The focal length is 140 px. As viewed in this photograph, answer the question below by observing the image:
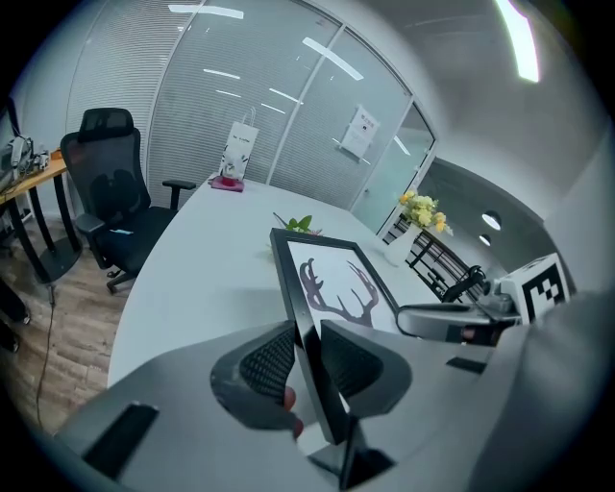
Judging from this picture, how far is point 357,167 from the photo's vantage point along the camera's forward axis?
4.637 ft

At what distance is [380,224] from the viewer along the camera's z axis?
2188 mm

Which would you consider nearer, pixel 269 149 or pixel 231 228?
pixel 231 228

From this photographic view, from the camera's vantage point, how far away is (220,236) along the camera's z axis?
303 mm

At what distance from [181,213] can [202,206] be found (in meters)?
0.08

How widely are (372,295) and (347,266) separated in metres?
0.05

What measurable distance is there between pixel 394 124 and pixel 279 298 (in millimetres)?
2016

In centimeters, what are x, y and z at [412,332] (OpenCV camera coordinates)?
(11.3, 9.1, 12.1)

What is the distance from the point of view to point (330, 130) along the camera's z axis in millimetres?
1090

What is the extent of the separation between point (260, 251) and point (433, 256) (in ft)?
8.62

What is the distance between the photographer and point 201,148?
33.63 inches

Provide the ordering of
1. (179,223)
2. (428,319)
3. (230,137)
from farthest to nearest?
(230,137), (179,223), (428,319)

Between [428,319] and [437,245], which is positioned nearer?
[428,319]

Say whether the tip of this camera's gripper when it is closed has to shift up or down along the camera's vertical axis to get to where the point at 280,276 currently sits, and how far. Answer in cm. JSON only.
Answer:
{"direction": "up", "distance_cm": 2.6}

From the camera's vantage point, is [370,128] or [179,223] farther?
[370,128]

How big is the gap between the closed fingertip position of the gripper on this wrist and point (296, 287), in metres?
0.03

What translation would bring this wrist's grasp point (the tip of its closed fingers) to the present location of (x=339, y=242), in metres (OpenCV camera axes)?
(0.041, -0.060, 0.101)

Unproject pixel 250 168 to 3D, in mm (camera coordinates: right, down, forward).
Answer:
(-478, -669, 1103)

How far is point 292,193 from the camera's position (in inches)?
34.50

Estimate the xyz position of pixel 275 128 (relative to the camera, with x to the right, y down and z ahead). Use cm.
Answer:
(-25.0, -95.7, 96.0)

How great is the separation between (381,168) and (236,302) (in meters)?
2.00

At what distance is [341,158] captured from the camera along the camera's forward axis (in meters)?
1.29

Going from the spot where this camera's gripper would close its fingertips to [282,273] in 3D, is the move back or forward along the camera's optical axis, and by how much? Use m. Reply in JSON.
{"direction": "forward", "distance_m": 0.019}

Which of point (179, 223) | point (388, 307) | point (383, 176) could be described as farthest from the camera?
point (383, 176)

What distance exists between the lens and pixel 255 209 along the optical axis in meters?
0.49

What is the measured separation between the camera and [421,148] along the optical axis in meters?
1.52

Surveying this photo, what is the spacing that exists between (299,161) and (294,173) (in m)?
0.11
